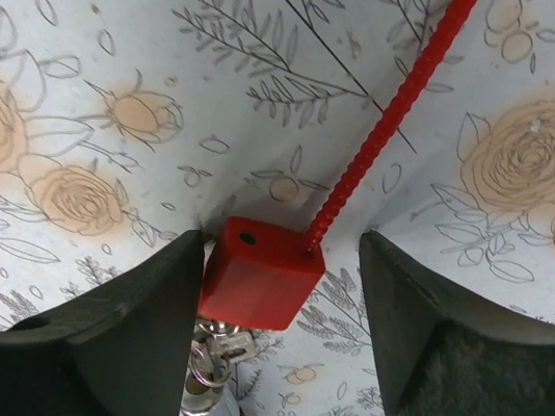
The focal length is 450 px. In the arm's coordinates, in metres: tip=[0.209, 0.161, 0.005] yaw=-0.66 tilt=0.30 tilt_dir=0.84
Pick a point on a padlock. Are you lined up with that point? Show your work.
Padlock: pixel (262, 276)
Where the gripper would land: (281, 238)
Error right in the image ~ -0.005 m
Error up in the image ~ -0.001 m
Image right, in the arm's axes = (cos(yaw), sin(yaw)) = (cos(-0.66), sin(-0.66)) = (0.790, -0.613)
Image up, in the arm's axes = (-sin(yaw), cos(yaw)) = (0.613, 0.790)
Move = error right * image right + error up * image up = -0.005 * (0.790, -0.613) + (-0.001) * (0.613, 0.790) = (-0.005, 0.002) m
New position = tip + move = (0.209, 0.161) + (-0.005, 0.002) = (0.204, 0.163) m
Length of the move = sqrt((-0.005)**2 + 0.002**2) = 0.005 m
Lined up (within 0.02 m)? 0.005 < 0.02, so yes
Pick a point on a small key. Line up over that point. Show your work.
Small key: pixel (232, 346)
Where the gripper would land: (281, 238)
Error right in the image ~ -0.020 m
Error up in the image ~ -0.055 m
Image right, in the arm's axes = (cos(yaw), sin(yaw)) = (cos(-0.66), sin(-0.66)) = (0.790, -0.613)
Image up, in the arm's axes = (-sin(yaw), cos(yaw)) = (0.613, 0.790)
Move = error right * image right + error up * image up = -0.020 * (0.790, -0.613) + (-0.055) * (0.613, 0.790) = (-0.050, -0.031) m
New position = tip + move = (0.209, 0.161) + (-0.050, -0.031) = (0.159, 0.130) m
Length of the move = sqrt((-0.050)**2 + (-0.031)**2) = 0.059 m
Lined up already (within 0.02 m)? 0.059 >= 0.02, so no
